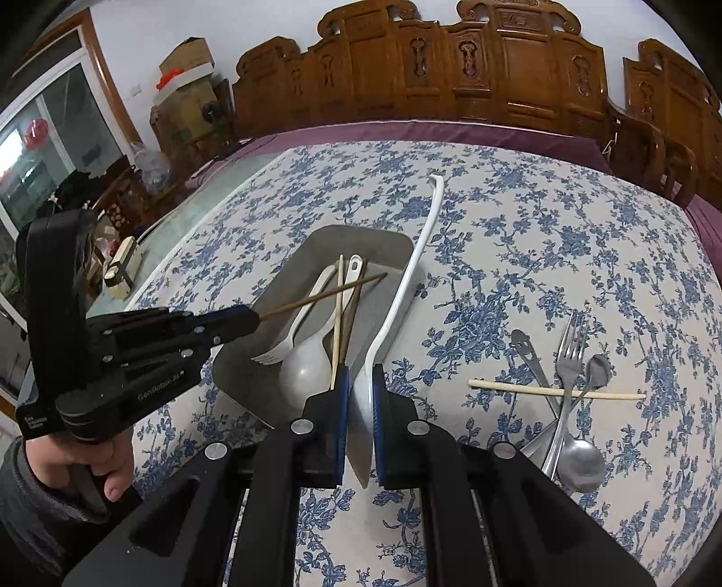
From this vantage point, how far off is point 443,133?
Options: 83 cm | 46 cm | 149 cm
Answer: 83 cm
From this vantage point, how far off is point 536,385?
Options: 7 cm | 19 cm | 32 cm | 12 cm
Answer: 19 cm
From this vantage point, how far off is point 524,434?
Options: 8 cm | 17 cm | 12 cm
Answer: 17 cm
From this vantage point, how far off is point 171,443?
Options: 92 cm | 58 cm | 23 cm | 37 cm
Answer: 23 cm
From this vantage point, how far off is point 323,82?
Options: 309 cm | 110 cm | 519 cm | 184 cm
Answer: 110 cm
